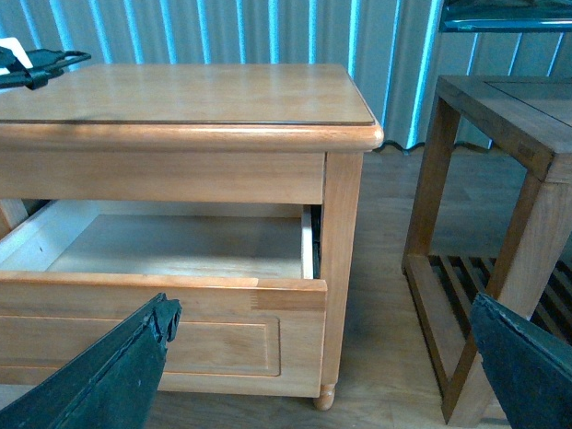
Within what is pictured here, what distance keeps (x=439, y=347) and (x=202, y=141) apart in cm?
56.0

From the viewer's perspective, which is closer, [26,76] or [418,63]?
[26,76]

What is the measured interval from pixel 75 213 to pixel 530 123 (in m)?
0.609

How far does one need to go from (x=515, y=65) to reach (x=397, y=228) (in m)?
0.904

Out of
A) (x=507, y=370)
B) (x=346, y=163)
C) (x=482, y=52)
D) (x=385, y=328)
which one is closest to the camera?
(x=507, y=370)

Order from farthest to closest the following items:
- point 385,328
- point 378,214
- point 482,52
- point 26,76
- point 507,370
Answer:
point 482,52 → point 378,214 → point 385,328 → point 26,76 → point 507,370

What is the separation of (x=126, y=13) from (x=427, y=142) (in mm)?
1318

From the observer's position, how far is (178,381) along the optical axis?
35.7 cm

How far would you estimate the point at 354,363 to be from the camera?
69.4 centimetres

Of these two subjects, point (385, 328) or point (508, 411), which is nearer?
point (508, 411)

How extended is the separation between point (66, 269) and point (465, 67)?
1.540 metres

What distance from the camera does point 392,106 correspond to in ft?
5.132

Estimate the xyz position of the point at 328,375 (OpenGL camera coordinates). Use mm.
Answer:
(64, -244, -552)

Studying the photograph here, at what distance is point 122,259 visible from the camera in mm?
491

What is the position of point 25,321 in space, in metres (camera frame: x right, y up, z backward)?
(-0.234, -0.097, -0.324)

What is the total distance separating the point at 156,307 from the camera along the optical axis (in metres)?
0.088

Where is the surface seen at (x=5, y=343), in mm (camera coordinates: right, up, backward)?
(-265, -122, -340)

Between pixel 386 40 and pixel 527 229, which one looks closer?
pixel 527 229

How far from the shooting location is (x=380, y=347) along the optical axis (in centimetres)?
72.5

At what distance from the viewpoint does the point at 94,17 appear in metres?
1.456

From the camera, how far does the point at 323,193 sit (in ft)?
1.291

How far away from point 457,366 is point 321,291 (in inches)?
15.66

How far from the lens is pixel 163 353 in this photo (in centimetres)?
9.2
